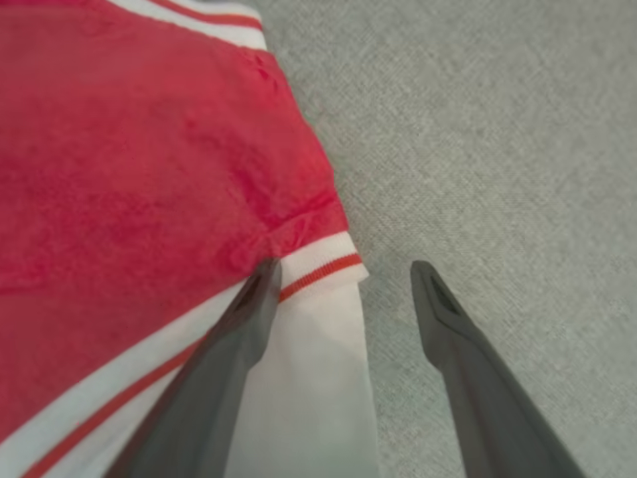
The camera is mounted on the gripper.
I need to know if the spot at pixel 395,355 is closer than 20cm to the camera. Yep.
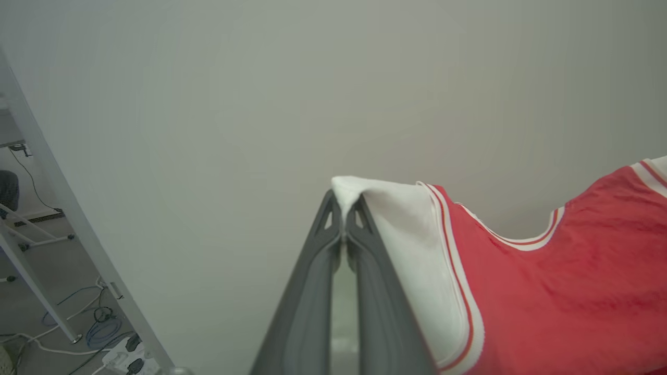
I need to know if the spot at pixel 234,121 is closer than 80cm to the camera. Yep.
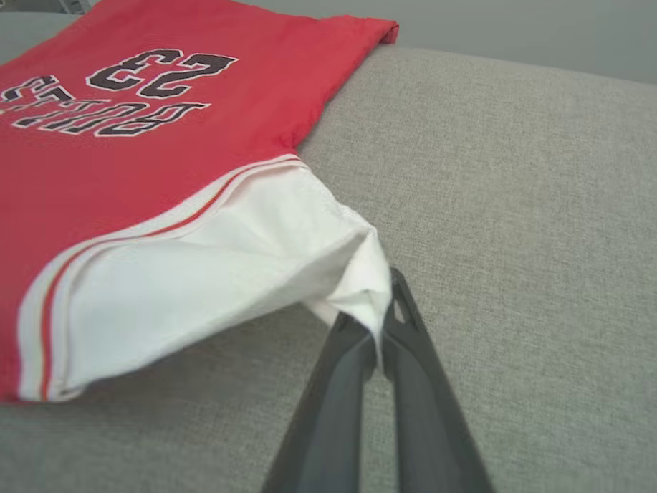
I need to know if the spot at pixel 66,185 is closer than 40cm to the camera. Yep.
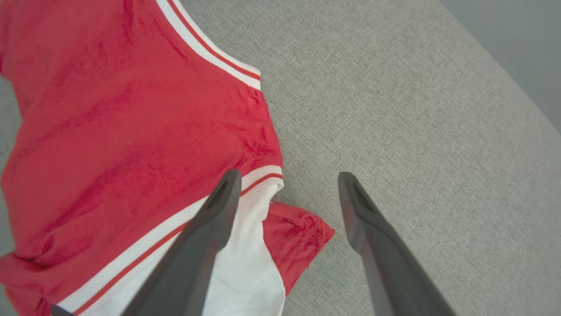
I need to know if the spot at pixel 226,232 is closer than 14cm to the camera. Yep.
